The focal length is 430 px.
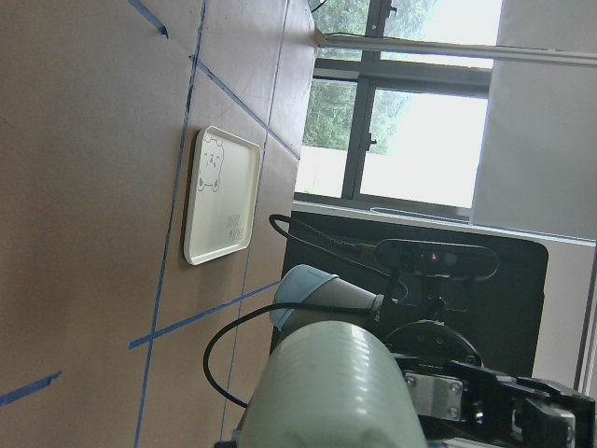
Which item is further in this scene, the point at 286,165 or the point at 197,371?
the point at 286,165

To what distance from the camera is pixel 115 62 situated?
449mm

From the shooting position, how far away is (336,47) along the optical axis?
135.8 cm

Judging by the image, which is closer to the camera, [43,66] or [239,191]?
[43,66]

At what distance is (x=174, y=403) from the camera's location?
72.7 cm

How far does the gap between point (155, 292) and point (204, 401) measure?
367 millimetres

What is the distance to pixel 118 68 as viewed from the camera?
45.4 cm

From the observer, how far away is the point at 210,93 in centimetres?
68.2

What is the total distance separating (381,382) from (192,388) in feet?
2.402

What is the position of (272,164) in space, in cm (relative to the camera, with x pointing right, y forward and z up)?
(-6.6, 109.9, 15.7)

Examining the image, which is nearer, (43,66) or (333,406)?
(333,406)

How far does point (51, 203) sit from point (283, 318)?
0.243 meters

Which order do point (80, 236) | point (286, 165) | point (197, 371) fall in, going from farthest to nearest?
1. point (286, 165)
2. point (197, 371)
3. point (80, 236)

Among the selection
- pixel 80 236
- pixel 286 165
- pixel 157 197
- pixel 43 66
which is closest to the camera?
pixel 43 66

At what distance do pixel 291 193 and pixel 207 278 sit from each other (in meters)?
0.634

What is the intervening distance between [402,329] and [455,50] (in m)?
1.191

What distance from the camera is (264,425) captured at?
0.381ft

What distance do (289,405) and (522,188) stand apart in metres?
2.499

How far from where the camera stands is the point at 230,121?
783 mm

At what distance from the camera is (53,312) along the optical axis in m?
0.415

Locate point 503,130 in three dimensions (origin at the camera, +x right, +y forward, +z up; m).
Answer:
(1.099, 2.334, 0.519)

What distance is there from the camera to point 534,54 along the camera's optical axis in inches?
48.49

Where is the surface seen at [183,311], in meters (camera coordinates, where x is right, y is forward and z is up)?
(-0.187, 0.703, -0.137)
